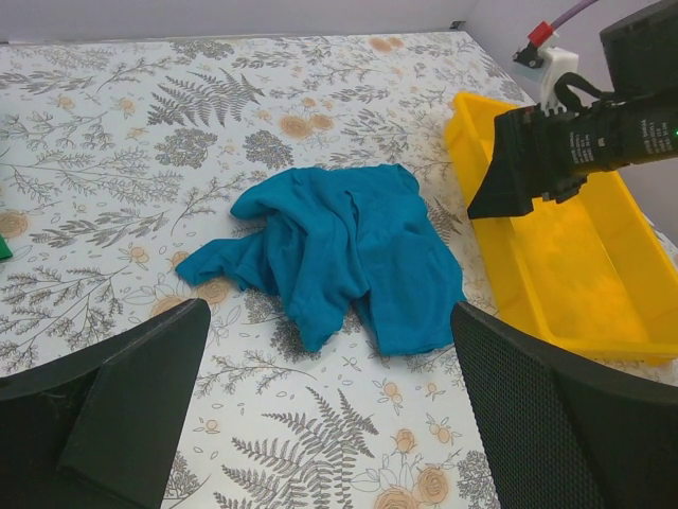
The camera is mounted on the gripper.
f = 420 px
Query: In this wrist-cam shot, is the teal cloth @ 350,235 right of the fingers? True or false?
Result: true
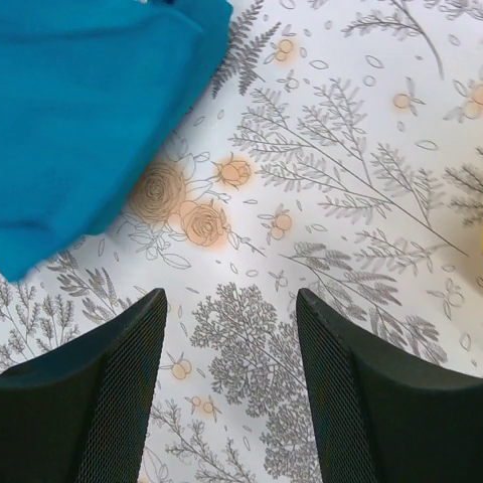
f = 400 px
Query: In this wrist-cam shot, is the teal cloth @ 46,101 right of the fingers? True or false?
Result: false
